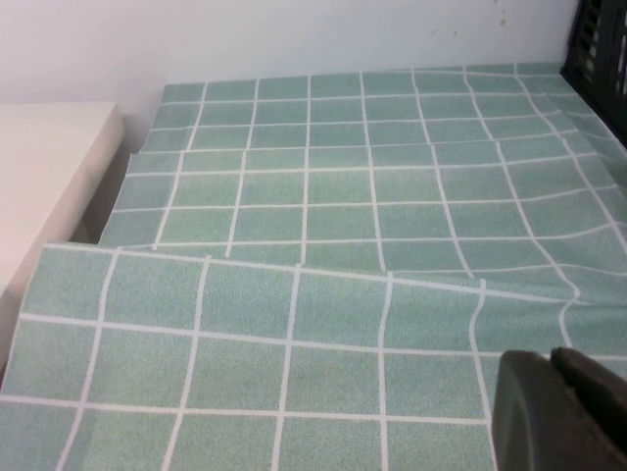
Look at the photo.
How much distance separates the camera from point (141, 151) in meters?
0.499
Depth of point (204, 269) from the viewer in meters?
0.319
Measure point (168, 192) to point (503, 116), straight line. I need it in meters.
0.285
If I'm looking through this camera, how far away is point (101, 434) in meters?
0.290
Please tell me the depth of point (168, 192) as seen from the camera. I need it in meters.
0.448
